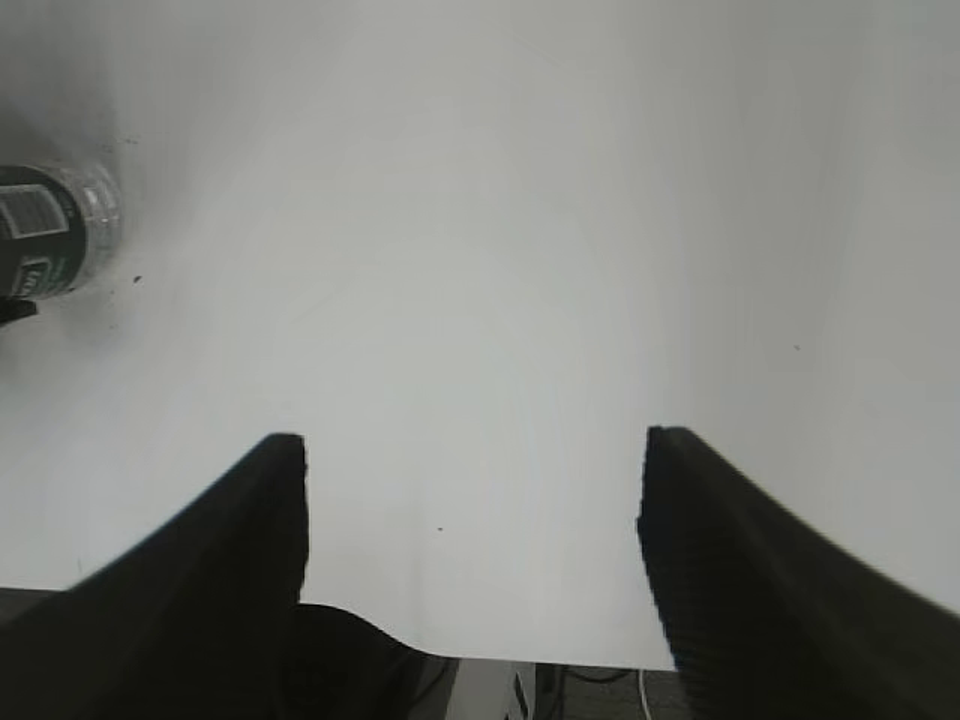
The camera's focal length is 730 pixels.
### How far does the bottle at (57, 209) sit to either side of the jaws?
Left by 16.3 cm.

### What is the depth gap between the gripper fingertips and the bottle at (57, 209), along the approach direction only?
~19.5 cm.

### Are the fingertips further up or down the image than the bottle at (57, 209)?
Down.

